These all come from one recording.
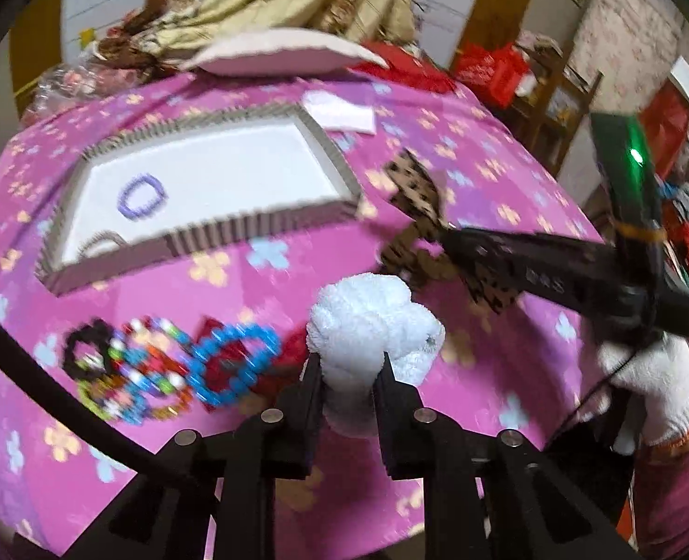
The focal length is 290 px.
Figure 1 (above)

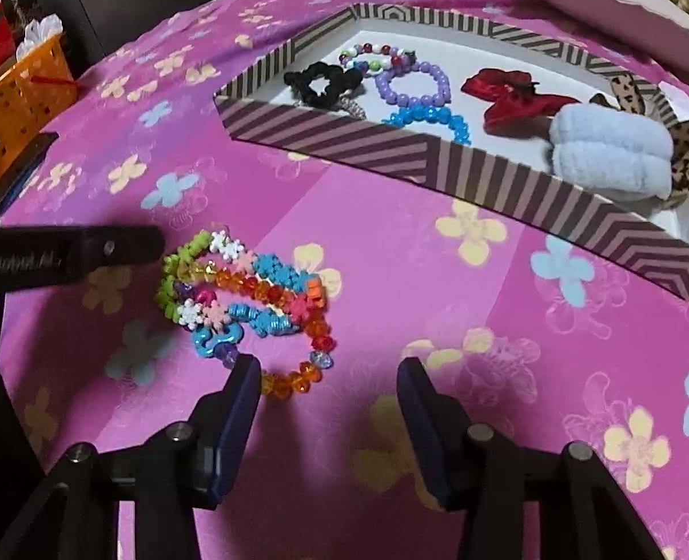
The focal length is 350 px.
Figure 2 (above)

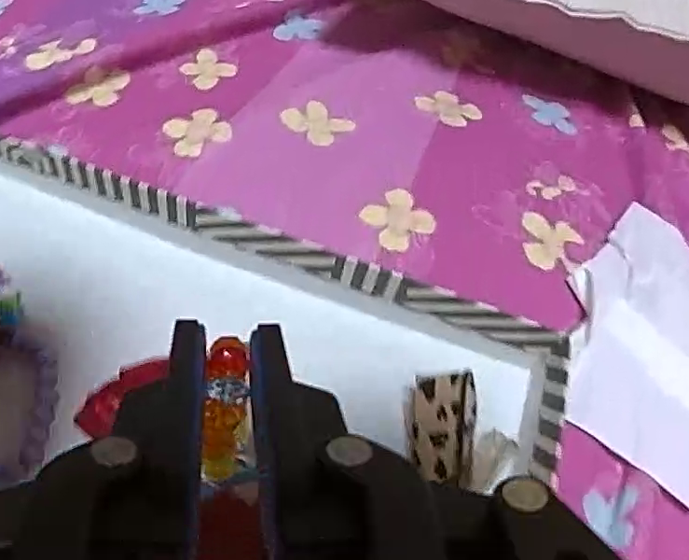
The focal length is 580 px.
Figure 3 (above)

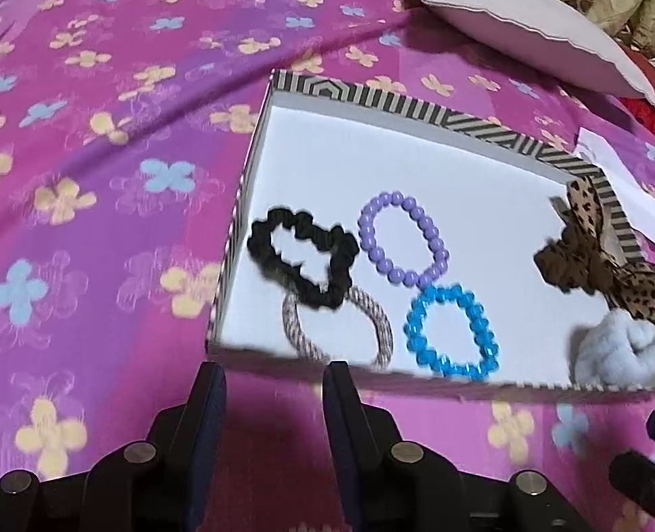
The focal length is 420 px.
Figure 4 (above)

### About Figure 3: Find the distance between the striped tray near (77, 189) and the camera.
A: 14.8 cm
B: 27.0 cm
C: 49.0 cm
B

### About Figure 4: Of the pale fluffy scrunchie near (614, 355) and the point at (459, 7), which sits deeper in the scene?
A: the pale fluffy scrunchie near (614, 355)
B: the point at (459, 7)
B

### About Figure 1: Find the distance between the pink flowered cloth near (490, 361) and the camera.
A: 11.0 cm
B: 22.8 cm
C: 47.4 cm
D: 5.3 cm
B

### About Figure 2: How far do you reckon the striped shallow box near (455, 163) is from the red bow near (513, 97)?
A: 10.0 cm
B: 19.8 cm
A

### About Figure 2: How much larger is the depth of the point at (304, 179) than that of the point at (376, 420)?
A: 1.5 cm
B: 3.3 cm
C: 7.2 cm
C

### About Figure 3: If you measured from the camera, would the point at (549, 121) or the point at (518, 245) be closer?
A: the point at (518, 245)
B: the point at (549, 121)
A

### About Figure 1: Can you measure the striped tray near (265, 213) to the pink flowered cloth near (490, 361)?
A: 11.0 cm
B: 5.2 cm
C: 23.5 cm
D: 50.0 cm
C

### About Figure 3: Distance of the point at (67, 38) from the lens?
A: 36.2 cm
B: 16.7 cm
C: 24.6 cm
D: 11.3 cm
A

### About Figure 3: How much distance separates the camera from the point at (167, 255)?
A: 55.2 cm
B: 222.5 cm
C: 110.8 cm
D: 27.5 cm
D

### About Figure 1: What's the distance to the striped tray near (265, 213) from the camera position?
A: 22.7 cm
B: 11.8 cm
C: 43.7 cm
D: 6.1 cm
A

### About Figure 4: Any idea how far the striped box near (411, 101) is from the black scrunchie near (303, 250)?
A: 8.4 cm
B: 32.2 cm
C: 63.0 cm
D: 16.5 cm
D

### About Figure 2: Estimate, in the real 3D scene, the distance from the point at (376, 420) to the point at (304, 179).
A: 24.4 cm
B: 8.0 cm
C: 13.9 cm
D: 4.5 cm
C

